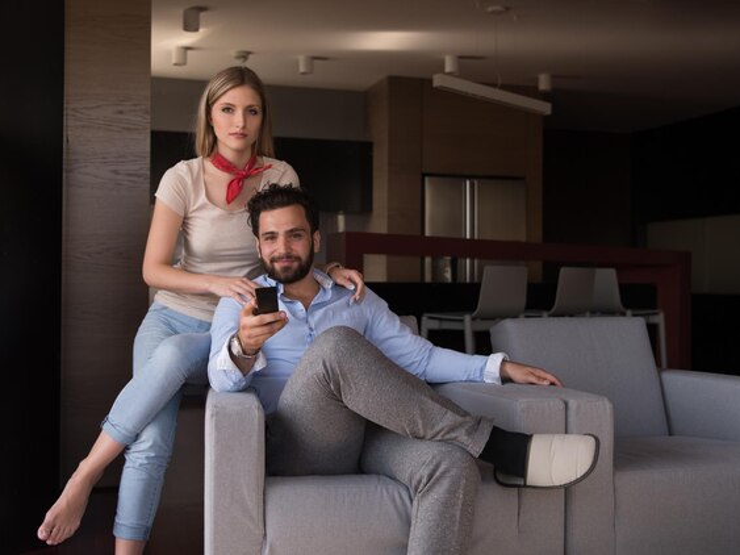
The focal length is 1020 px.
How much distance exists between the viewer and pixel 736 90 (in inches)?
353

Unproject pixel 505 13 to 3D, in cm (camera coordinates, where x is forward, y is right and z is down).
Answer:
(654, 87, -169)

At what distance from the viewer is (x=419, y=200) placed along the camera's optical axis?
8712 millimetres

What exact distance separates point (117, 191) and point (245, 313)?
1.83 m

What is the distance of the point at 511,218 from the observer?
29.9 ft

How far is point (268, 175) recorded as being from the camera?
9.75 feet

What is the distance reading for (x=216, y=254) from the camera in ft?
9.54

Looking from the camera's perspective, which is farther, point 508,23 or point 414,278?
point 414,278

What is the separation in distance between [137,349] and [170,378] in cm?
31

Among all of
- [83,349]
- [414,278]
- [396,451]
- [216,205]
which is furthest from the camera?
[414,278]

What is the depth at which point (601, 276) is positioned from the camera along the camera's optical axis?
257 inches

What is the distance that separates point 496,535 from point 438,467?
26 centimetres

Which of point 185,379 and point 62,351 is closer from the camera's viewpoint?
point 185,379

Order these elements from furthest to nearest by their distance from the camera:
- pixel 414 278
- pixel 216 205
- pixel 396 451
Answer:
pixel 414 278
pixel 216 205
pixel 396 451

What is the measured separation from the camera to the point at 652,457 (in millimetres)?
2689

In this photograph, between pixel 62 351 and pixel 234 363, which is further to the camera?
pixel 62 351

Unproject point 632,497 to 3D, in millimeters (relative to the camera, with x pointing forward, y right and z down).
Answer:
(2493, 643, 538)

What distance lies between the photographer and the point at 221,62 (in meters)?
7.97

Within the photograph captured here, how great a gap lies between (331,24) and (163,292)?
13.9 feet

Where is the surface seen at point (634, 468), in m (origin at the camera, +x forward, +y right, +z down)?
(2.54, 0.66, 0.48)

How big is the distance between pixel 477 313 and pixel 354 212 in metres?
3.32

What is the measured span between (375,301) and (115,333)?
1.50 metres

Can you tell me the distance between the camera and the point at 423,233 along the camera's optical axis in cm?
874
